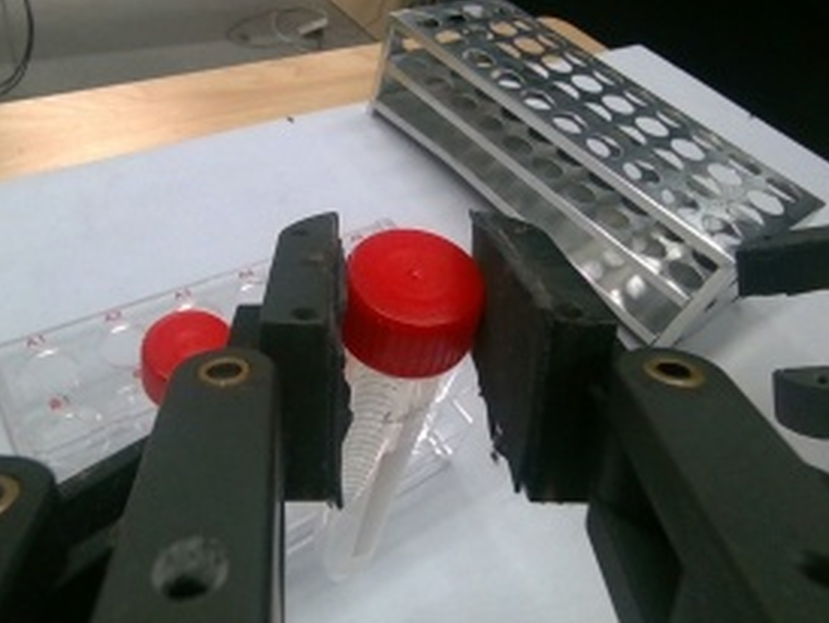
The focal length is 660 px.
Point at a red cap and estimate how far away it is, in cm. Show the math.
Location: (189, 331)
Endpoints: (142, 376), (209, 315)
Size in pixels = √((209 − 142)² + (376 − 315)²) = 91 px
Real size ≈ 1.9 cm
Depth = focal length × real size ÷ size in pixels = 660 × 1.9 ÷ 91 = 13.8 cm
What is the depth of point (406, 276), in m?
0.101
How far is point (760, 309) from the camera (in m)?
0.385
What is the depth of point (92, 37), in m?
1.810
